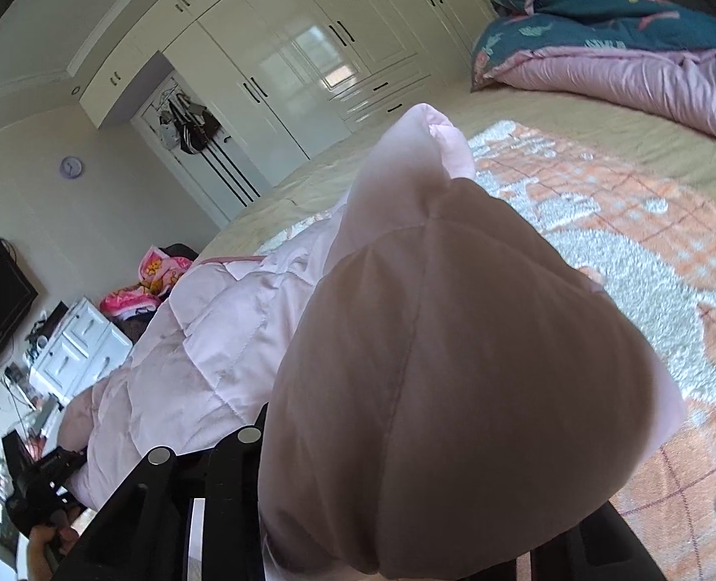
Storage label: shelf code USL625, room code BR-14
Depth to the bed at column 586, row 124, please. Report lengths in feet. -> Around 1.0 feet.
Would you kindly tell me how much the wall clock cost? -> Can't tell from the photo
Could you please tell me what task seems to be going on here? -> Handling or folding bedding
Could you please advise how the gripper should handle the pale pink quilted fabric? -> Grip a fold of it firmly but gently, and lift slowly so it doesn't snag or drag.
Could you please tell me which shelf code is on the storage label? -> USL625
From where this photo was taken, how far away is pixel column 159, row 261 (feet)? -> 6.4 feet from the camera.
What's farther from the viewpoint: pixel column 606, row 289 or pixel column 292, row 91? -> pixel column 292, row 91
